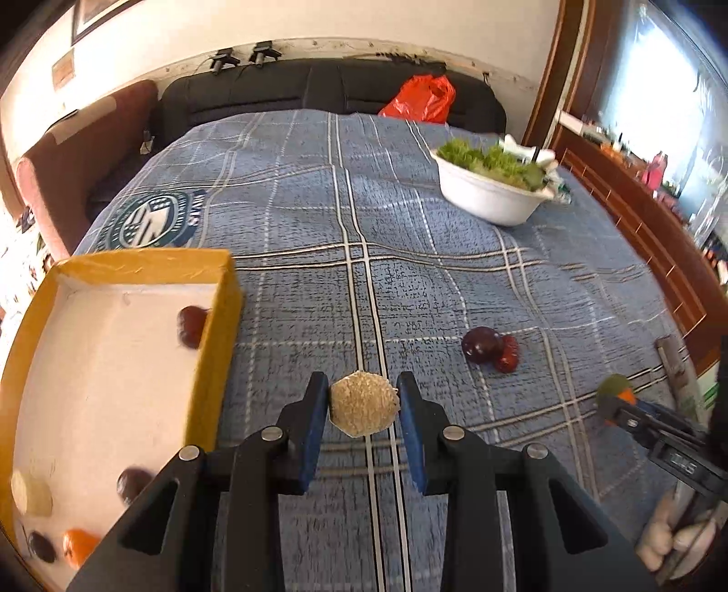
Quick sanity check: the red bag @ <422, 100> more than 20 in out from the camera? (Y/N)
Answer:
Y
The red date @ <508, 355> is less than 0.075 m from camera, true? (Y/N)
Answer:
N
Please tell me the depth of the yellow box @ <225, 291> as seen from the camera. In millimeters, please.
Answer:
162 mm
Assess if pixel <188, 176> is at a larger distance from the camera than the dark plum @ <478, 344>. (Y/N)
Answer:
Y
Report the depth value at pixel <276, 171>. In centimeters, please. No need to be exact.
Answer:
31 cm
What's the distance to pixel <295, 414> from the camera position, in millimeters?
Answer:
83 mm
